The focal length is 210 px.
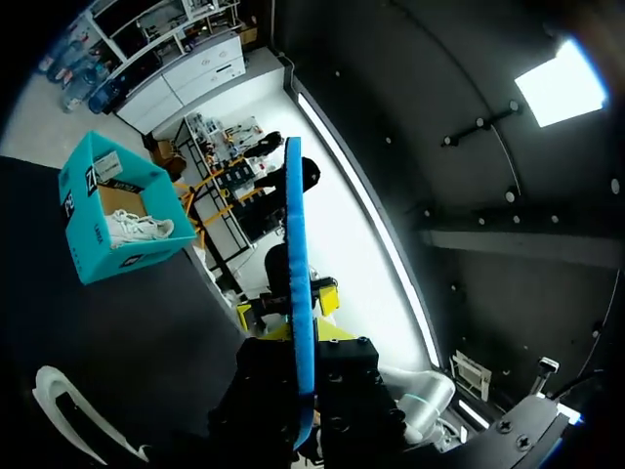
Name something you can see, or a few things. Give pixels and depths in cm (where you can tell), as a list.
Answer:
- insole (299, 283): 6.8 cm
- teal shoebox (93, 239)

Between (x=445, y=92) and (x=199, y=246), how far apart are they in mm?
3259

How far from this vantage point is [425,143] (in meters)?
2.184

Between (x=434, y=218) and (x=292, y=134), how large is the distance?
107.48 inches

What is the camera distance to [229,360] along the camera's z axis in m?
0.605

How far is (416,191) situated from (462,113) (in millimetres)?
1641

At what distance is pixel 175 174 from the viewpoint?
8.917 ft

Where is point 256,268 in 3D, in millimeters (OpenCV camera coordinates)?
(-845, 448, 3126)

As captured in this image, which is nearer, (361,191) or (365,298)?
(361,191)

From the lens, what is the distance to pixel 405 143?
8.306ft

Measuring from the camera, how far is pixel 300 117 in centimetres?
324.4

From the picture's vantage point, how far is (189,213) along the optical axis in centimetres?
294.8

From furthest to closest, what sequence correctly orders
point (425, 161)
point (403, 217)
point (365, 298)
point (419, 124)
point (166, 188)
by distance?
point (365, 298) → point (403, 217) → point (425, 161) → point (419, 124) → point (166, 188)

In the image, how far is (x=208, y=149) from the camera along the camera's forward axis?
2.547 metres

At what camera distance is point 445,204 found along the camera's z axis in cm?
243.6

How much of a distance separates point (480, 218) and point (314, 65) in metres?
3.598

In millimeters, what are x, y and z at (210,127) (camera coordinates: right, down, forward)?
(-1687, -1888, 2814)

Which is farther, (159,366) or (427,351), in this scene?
(427,351)
